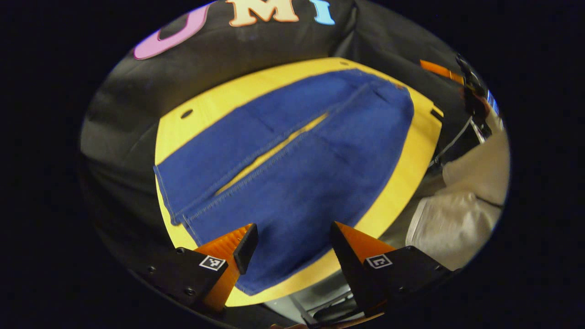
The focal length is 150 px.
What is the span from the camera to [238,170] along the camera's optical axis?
23.3 cm

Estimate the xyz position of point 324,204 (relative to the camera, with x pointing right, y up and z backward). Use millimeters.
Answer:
(46, -60, -196)

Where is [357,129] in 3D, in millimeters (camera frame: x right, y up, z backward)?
(139, 90, -280)

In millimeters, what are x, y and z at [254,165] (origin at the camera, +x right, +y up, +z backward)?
(-63, 2, -240)

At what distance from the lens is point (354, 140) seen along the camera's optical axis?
0.853 feet

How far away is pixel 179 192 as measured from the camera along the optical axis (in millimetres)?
214

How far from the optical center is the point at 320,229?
17.8 centimetres

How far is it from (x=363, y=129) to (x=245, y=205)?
0.28 metres

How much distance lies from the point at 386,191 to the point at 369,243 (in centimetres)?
15.8

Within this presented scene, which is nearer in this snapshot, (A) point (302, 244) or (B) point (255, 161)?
(A) point (302, 244)

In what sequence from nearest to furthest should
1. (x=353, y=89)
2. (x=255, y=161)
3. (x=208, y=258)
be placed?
1. (x=208, y=258)
2. (x=255, y=161)
3. (x=353, y=89)

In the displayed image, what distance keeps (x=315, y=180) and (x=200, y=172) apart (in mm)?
207

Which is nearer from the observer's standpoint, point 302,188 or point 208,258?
point 208,258

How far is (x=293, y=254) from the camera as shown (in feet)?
0.52

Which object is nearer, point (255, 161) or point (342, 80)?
point (255, 161)

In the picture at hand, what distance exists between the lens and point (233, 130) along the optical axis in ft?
0.97

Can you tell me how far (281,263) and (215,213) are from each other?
0.421ft

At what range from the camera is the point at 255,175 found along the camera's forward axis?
0.745 ft

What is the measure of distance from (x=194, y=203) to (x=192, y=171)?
2.98 inches

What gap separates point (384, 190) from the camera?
0.20 meters

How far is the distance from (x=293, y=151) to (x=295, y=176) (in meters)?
0.05

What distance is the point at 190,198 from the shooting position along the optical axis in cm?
20.7

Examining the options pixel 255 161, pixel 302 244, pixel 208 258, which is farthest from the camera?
pixel 255 161
